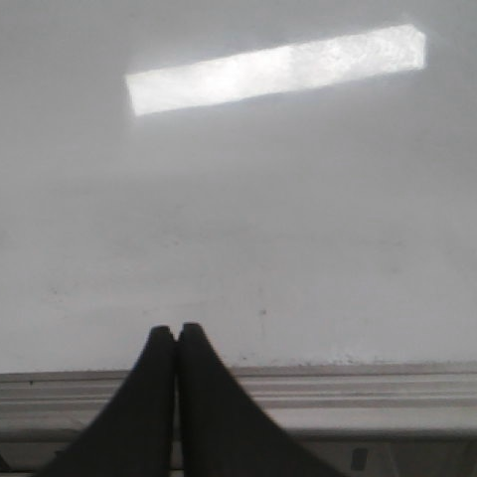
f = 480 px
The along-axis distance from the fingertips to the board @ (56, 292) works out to 6.5 centimeters.
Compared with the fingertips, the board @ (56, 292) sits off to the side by 4.6 centimeters to the left.
